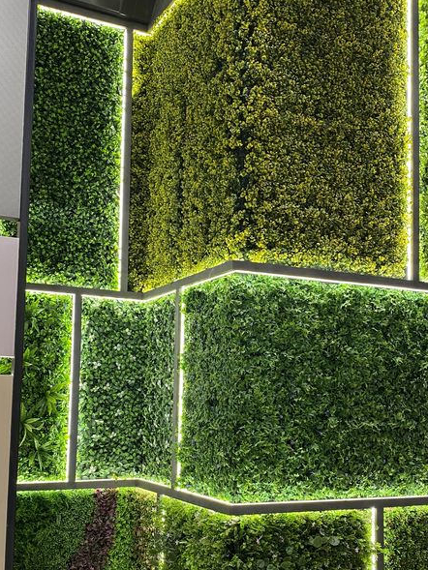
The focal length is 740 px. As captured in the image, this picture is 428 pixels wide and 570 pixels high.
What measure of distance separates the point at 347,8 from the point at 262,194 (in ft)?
3.84

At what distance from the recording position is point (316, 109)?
380 centimetres

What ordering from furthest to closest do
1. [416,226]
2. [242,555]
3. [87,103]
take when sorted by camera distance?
[87,103]
[416,226]
[242,555]

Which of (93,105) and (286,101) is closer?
(286,101)

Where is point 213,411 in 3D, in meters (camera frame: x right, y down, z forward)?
(0.00, 0.63, 3.64)

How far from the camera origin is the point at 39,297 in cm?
444

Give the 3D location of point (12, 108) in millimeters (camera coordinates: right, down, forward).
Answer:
(-926, -803, 3514)

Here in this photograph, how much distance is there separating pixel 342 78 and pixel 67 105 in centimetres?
178

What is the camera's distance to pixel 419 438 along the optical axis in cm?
388

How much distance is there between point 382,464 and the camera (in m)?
3.74

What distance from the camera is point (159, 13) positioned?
4878 millimetres

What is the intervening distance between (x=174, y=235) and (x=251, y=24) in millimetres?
1183

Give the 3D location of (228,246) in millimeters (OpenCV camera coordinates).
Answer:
(68, -184, 3620)

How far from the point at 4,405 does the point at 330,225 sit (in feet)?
5.88

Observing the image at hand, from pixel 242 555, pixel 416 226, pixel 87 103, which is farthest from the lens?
pixel 87 103

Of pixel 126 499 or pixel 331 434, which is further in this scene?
pixel 126 499

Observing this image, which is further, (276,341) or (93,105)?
(93,105)

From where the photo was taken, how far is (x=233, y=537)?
334cm

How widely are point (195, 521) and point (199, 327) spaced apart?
3.23ft

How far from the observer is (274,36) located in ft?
12.3

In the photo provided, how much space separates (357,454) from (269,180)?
1430mm

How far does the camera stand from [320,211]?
12.2 feet

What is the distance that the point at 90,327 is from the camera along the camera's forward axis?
15.0 ft
